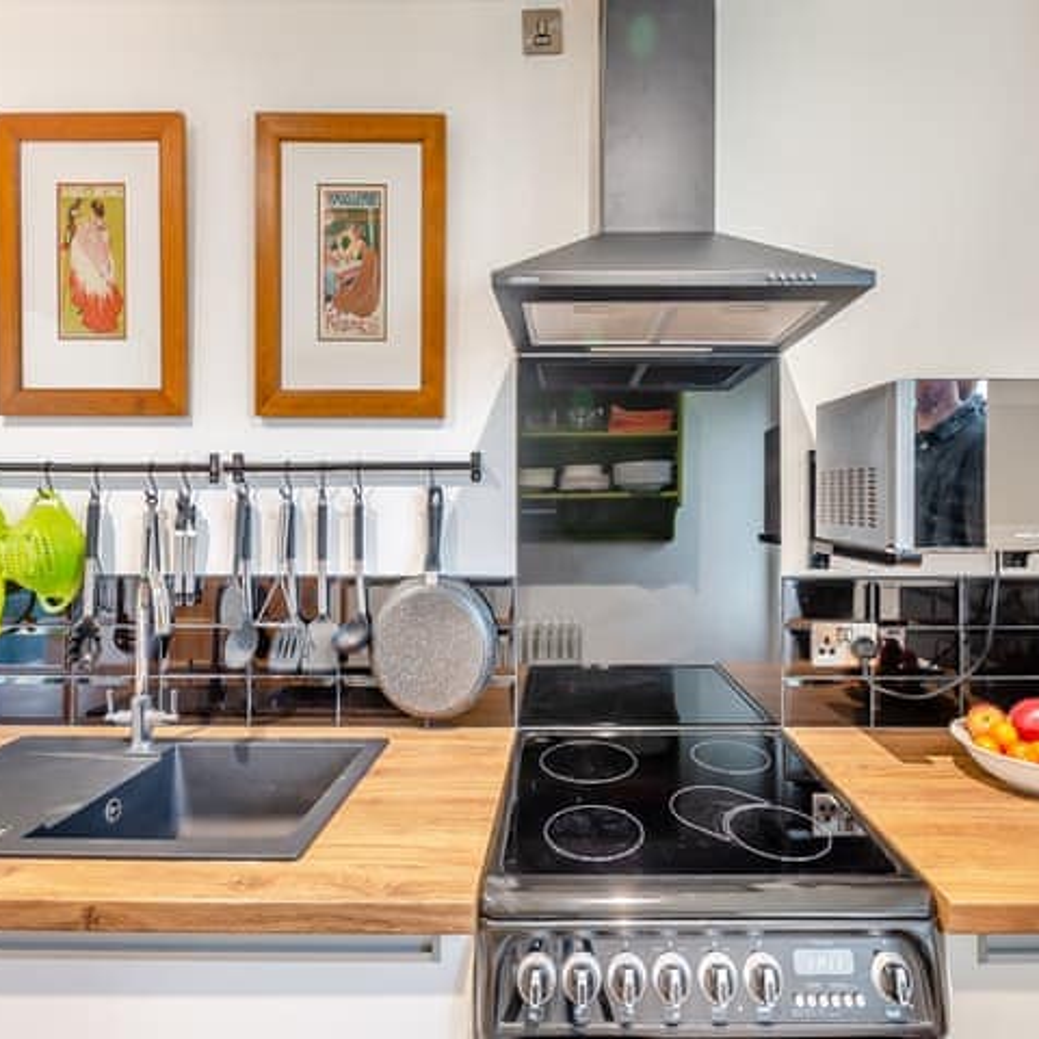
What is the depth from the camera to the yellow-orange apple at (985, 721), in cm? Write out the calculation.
Opposite edges: (969, 734), (1004, 711)
Actual size parallel to the image plane ≈ 7.0 cm
Apparent size = √((1004 - 969)² + (734 - 711)²) = 42 px
Focal length ≈ 780 px
Depth = focal length × actual size / apparent size = 780 × 7.0 / 42 = 130.0 cm
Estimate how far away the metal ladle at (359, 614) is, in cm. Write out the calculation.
Opposite edges: (361, 481), (339, 654)
Actual size parallel to the image plane ≈ 34.8 cm
Apparent size = √((361 - 339)² + (654 - 481)²) = 174 px
Depth = focal length × actual size / apparent size = 780 × 34.8 / 174 = 156.0 cm
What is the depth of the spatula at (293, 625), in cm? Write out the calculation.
Opposite edges: (292, 488), (275, 674)
Actual size parallel to the image plane ≈ 37.5 cm
Apparent size = √((292 - 275)² + (674 - 488)²) = 187 px
Depth = focal length × actual size / apparent size = 780 × 37.5 / 187 = 156.4 cm
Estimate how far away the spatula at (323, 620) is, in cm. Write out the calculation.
Opposite edges: (322, 481), (320, 674)
Actual size parallel to the image plane ≈ 38.8 cm
Apparent size = √((322 - 320)² + (674 - 481)²) = 193 px
Depth = focal length × actual size / apparent size = 780 × 38.8 / 193 = 156.8 cm
